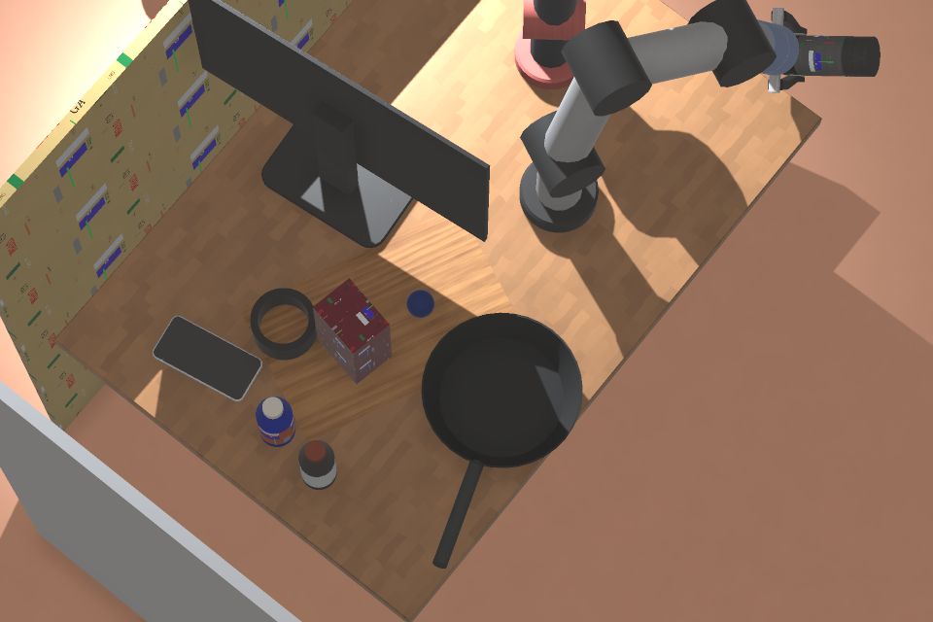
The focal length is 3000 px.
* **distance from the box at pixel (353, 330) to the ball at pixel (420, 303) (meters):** 0.17
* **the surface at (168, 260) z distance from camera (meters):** 4.55
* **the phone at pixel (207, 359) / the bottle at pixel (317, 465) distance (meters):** 0.28
